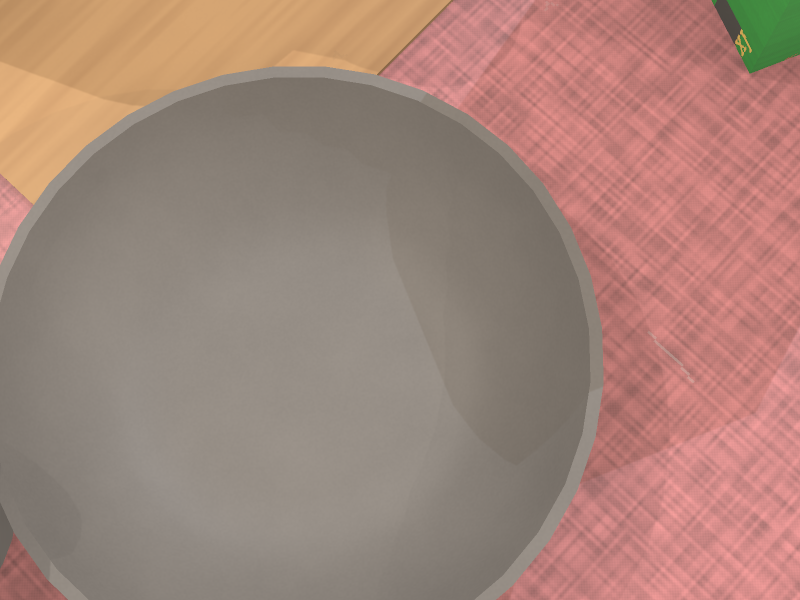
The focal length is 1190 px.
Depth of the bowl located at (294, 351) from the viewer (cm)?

approx. 30.6 cm

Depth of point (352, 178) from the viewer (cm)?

approx. 30.9 cm

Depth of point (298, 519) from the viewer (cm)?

approx. 29.4 cm

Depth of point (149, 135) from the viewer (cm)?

approx. 29.6 cm

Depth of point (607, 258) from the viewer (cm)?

approx. 31.5 cm

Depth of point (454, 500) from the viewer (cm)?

approx. 28.9 cm

